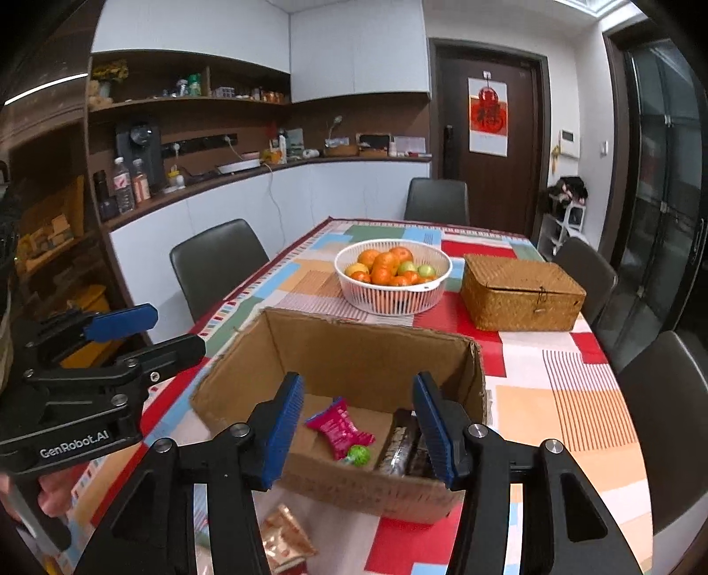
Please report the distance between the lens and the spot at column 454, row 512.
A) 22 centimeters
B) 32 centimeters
A
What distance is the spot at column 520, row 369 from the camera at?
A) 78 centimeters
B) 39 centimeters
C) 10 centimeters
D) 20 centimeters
B
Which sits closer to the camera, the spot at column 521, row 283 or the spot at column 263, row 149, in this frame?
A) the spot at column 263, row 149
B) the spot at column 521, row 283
B
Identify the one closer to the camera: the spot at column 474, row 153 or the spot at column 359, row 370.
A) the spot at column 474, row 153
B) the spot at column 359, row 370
B
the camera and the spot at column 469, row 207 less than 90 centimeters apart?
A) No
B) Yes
A
